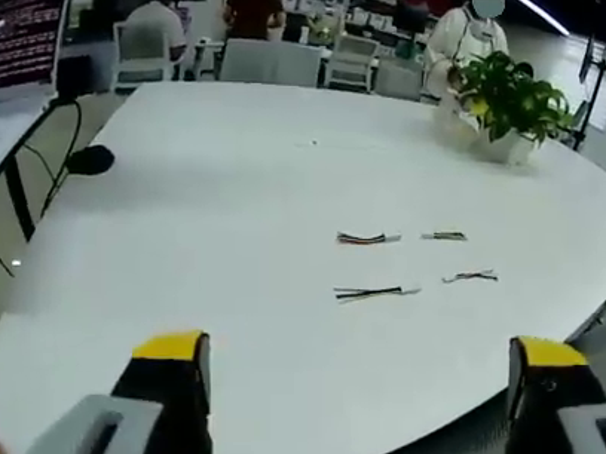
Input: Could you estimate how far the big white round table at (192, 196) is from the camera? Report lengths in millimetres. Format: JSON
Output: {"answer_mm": 454}
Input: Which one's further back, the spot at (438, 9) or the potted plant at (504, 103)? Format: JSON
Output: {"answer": "spot at (438, 9)"}
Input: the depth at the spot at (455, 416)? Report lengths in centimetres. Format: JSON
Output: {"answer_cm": 21.8}
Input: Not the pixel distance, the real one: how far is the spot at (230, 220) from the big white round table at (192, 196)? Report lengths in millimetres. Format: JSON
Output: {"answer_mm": 84}
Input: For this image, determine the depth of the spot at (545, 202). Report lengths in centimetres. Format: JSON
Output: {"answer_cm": 61.2}
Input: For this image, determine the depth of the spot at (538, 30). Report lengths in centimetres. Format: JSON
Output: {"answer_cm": 368.1}
